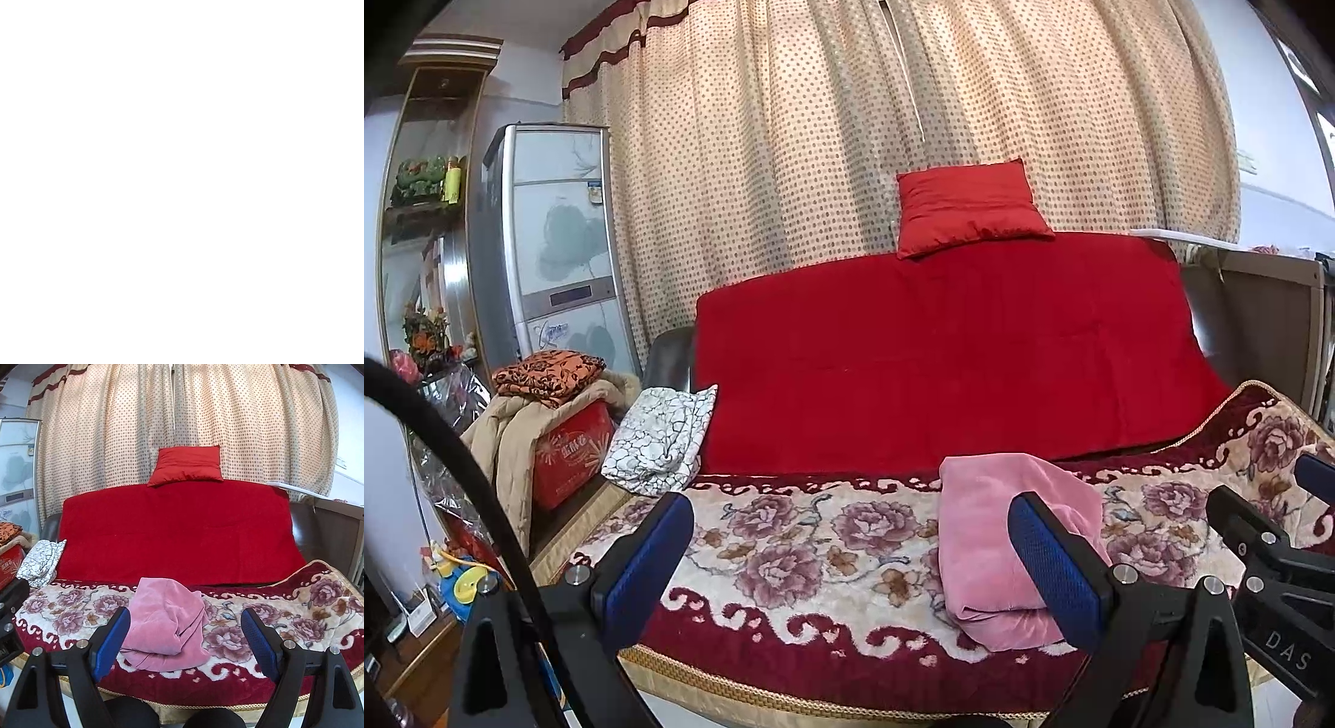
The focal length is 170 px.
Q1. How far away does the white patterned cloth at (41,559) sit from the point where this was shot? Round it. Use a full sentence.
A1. The camera depth at the white patterned cloth at (41,559) is 73 cm.

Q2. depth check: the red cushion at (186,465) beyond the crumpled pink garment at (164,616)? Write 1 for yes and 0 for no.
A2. 1

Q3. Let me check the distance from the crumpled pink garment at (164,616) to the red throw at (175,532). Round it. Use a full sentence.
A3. The actual distance between the crumpled pink garment at (164,616) and the red throw at (175,532) is close to 51 cm.

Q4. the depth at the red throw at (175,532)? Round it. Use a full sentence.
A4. The camera sees the red throw at (175,532) at a depth of 81 cm.

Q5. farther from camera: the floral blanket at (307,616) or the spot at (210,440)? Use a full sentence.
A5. Given the floral blanket at (307,616) and the spot at (210,440), the farther one from the lens is the spot at (210,440).

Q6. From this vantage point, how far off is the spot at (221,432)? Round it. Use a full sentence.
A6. Along the camera's viewing axis, the spot at (221,432) is 95 cm out.

